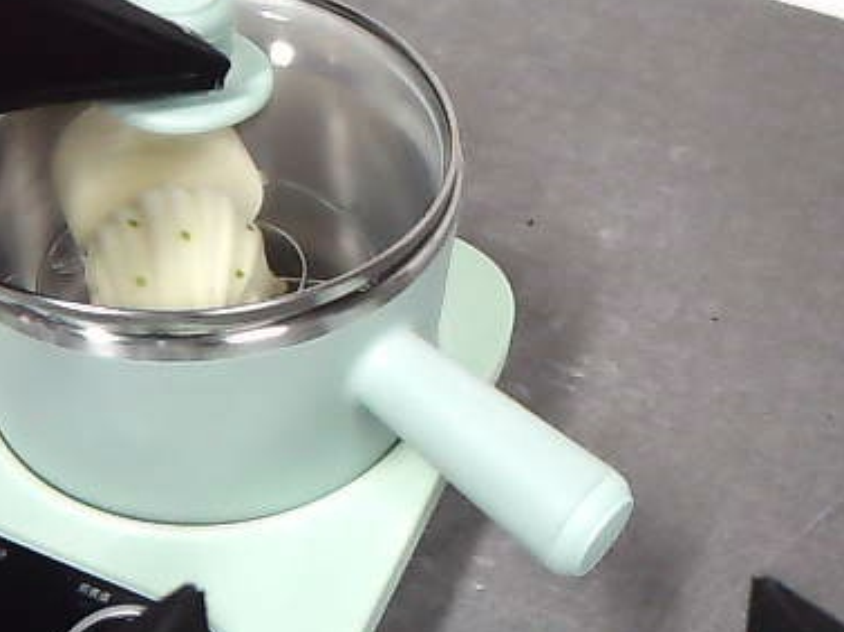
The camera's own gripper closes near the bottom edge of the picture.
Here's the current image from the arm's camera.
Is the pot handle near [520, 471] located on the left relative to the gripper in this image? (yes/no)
No

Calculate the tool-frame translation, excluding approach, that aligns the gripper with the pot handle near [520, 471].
11 millimeters to the right; 45 millimeters down

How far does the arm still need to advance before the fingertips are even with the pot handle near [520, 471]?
~129 millimeters

